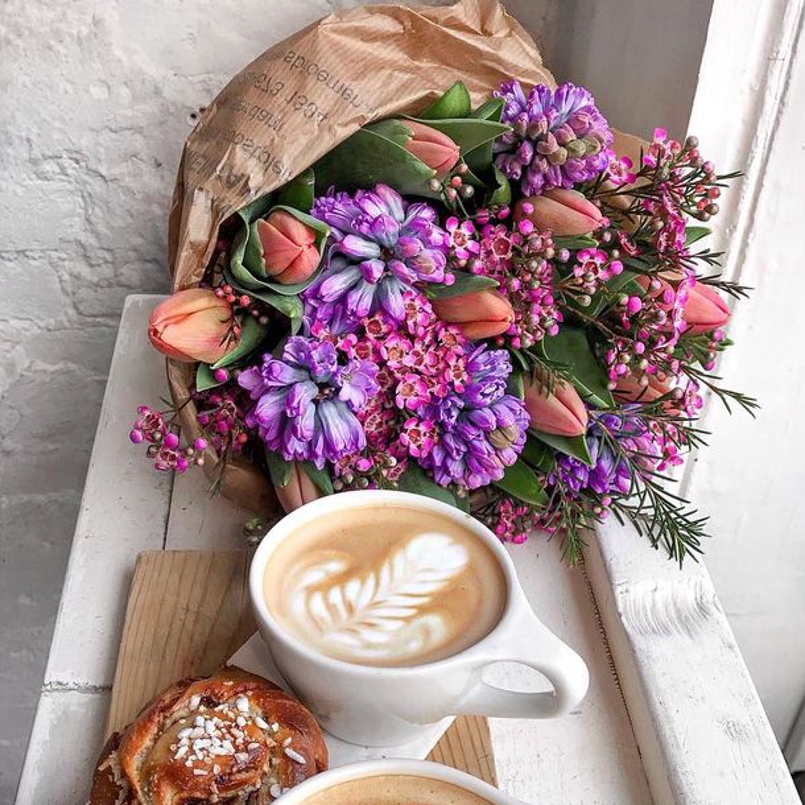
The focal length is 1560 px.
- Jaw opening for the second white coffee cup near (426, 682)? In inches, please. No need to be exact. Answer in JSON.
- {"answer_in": 4}
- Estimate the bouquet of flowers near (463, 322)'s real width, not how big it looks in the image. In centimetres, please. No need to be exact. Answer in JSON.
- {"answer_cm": 25}
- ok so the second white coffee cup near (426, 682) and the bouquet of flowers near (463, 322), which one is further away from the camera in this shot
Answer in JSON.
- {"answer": "bouquet of flowers"}
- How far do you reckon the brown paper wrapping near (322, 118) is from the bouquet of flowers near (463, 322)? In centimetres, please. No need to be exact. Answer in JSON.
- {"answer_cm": 11}
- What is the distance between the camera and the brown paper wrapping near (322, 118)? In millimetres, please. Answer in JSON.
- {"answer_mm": 665}
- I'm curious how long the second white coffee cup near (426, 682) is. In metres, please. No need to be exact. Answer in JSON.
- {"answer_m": 0.13}
